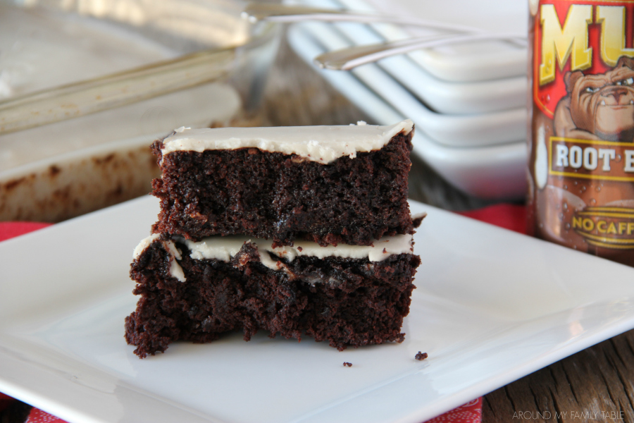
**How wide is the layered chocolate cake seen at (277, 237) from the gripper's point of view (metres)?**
0.072 m

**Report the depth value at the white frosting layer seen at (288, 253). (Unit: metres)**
0.234 m

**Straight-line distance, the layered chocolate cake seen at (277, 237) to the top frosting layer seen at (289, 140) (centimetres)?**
2.5 cm

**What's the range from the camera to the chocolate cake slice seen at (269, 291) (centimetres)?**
23.8 cm

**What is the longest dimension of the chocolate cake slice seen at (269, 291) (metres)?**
0.072 m

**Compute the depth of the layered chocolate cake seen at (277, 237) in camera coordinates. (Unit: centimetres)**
23.1 cm

